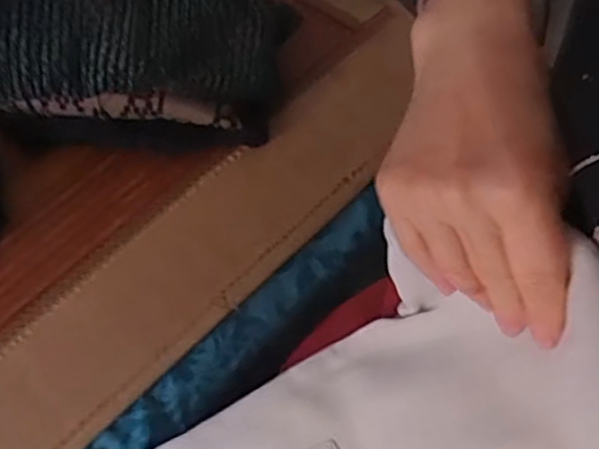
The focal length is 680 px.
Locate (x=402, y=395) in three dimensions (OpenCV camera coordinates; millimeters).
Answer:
(60, 101, 395)

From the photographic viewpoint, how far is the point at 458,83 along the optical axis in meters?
0.295

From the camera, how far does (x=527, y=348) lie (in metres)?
0.320

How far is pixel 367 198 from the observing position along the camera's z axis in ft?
2.064

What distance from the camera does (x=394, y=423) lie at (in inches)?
15.43

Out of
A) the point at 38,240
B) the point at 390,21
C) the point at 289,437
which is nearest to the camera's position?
the point at 289,437

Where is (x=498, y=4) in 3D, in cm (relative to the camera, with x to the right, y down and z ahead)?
(8.4, -9.2, 29.8)

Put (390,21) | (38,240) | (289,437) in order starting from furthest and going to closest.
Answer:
(390,21), (38,240), (289,437)

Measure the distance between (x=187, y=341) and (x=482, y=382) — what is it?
0.924ft

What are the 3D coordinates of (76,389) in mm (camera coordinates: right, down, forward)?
(-177, 131, 524)

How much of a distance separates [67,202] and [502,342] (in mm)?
436

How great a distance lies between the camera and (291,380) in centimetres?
46.1

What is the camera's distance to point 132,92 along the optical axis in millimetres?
585

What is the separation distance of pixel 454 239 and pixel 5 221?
46.9cm

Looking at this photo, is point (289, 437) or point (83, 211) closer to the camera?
point (289, 437)

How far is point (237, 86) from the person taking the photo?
0.615m

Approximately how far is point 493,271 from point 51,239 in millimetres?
441

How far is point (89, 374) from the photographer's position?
1.737ft

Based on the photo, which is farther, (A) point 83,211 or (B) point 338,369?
(A) point 83,211

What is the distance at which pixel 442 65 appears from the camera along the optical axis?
0.307 meters

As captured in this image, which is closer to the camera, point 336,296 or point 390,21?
point 336,296

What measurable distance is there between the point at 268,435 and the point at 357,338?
91 mm

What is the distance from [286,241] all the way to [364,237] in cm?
7.8
